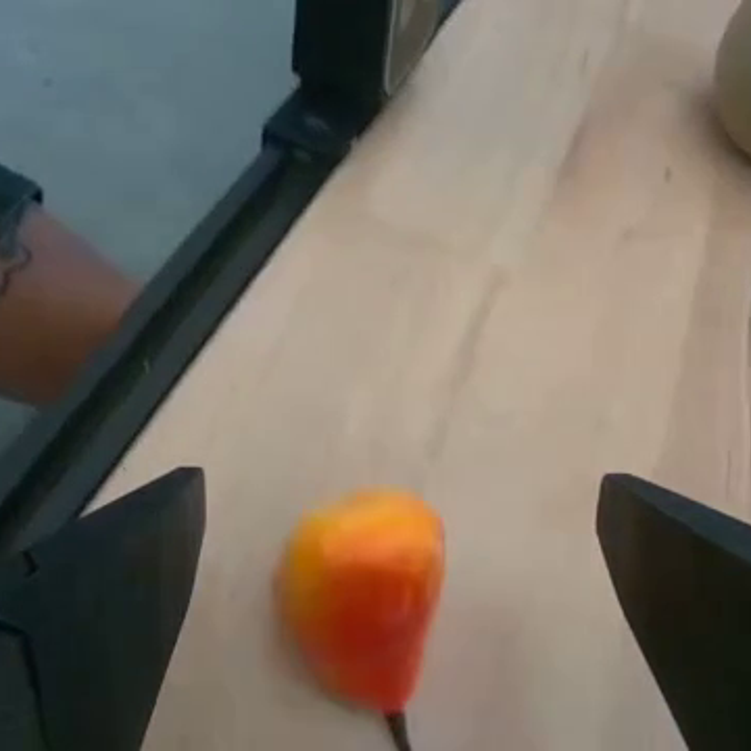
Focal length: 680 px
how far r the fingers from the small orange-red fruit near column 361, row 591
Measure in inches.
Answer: 0.7 inches.
